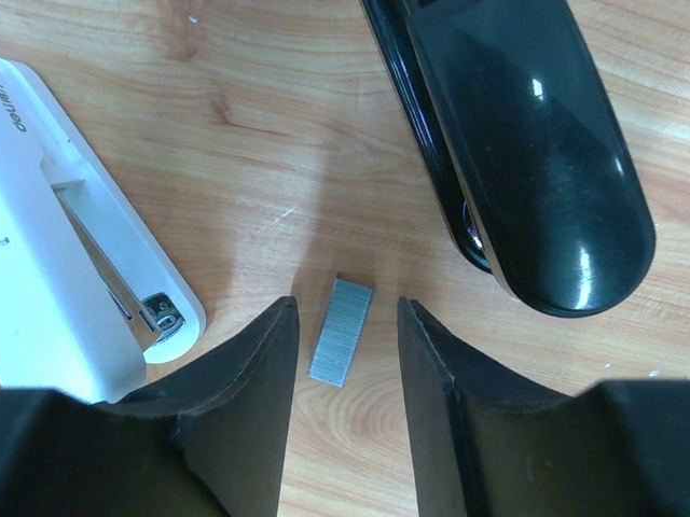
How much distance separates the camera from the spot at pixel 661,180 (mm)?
Estimated at 133 mm.
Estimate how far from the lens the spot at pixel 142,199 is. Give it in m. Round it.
0.15 m.
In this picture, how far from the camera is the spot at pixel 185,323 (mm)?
152 mm, roughly.
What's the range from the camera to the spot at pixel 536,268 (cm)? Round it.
About 8 cm.
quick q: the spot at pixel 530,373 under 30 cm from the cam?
yes
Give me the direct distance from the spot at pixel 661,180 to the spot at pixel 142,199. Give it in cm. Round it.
Close to 16 cm.
